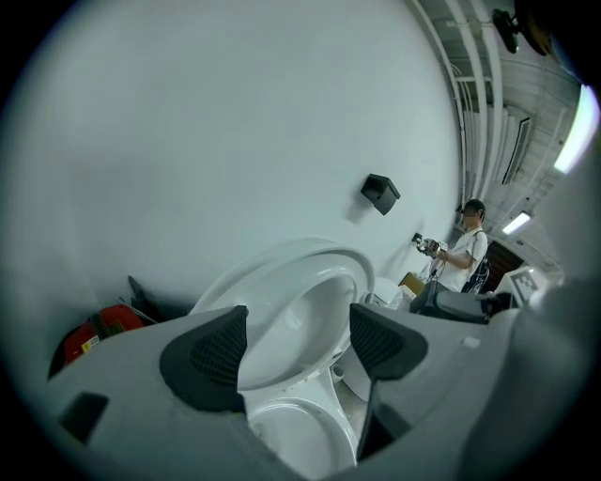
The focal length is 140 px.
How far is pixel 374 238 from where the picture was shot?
860 mm

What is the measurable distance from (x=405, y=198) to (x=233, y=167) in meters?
1.040

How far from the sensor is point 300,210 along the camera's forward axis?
1.716ft

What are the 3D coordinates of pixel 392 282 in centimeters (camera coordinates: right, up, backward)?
(59.1, -28.5, -80.3)

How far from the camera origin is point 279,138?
371 mm

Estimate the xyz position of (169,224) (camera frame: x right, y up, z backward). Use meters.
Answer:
(-0.392, 0.042, -0.338)

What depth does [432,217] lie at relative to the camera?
4.470 ft

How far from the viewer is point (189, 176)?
312 mm

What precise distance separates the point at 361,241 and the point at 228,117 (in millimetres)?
832

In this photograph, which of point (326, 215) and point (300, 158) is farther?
point (326, 215)

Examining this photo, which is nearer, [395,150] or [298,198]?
[298,198]

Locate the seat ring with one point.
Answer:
(268, 283)

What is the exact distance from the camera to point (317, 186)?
50.7 centimetres

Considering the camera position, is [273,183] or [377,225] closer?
[273,183]

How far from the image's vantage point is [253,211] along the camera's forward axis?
0.446 meters

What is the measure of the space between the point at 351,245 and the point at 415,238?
3.498ft

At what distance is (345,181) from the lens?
550 mm

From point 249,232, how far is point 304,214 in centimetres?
21.5
